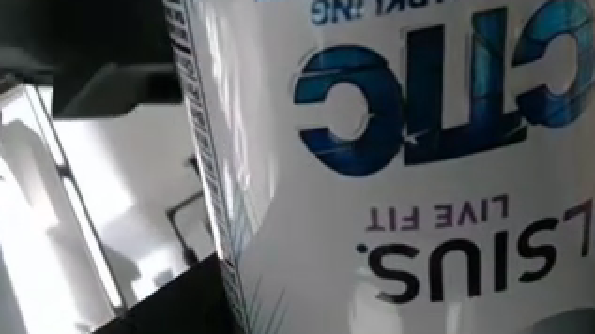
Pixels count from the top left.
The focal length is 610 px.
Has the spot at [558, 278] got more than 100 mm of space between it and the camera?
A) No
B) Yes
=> A)
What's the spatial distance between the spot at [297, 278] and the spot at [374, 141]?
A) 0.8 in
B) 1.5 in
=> A)
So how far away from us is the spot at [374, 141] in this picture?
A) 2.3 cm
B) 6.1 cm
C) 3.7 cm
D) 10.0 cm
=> B)
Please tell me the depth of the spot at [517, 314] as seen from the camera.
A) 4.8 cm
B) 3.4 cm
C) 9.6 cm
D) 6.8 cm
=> D)
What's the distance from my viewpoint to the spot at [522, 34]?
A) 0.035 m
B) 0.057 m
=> B)
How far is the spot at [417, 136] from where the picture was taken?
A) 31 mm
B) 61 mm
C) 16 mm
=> B)
